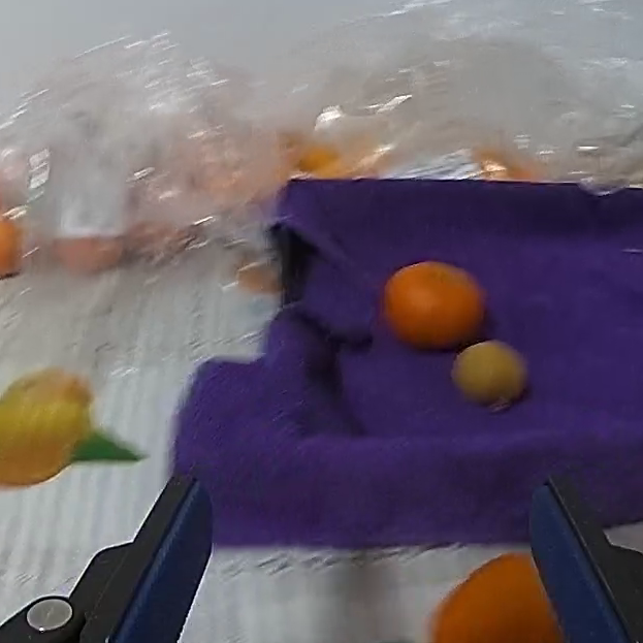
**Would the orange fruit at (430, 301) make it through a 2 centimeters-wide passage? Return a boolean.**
false

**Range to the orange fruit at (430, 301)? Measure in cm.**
Estimated at 25.7 centimeters.

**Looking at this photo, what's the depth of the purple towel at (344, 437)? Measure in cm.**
It's roughly 19.3 centimeters from the lens.

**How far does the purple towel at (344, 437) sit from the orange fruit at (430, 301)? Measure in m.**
About 0.084 meters, straight-line.

